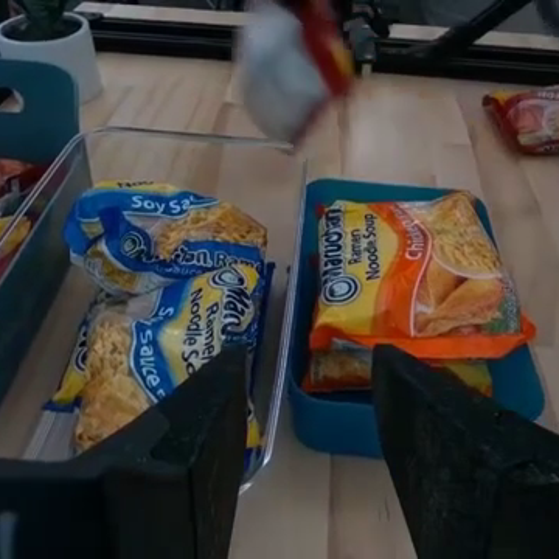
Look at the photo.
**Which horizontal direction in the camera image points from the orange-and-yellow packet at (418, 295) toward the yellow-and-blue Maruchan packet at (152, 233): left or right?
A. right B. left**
B.

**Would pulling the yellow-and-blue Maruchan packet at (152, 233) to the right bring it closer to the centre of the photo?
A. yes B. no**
A.

